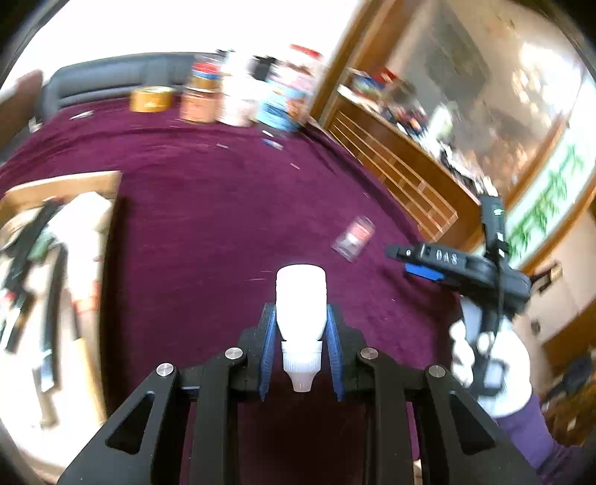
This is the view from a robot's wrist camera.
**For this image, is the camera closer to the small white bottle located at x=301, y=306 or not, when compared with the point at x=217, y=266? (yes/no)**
Yes.

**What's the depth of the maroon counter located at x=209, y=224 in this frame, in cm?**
25.3

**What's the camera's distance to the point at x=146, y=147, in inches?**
11.8

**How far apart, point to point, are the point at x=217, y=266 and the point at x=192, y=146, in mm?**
260

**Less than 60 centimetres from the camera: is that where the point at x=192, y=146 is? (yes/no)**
Yes.

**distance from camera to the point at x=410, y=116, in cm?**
91.1

